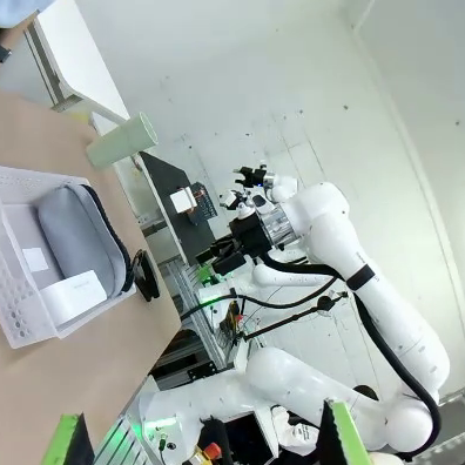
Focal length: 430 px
Q1. Pulled directly away from the camera, would the grey pouch lead the way ahead of the pale green cup?
A1. No

Q2. If a depth image from this camera shows near things brighter, would the grey pouch appear brighter than the pale green cup?
A2. Yes

Q3. To put the pale green cup dead centre, is aiming the camera a bit more to the right the correct fix?
A3. No

Q4. Suppose the planner flips the frame vertically. Which side, right or left, holds the grey pouch?
A4. Left

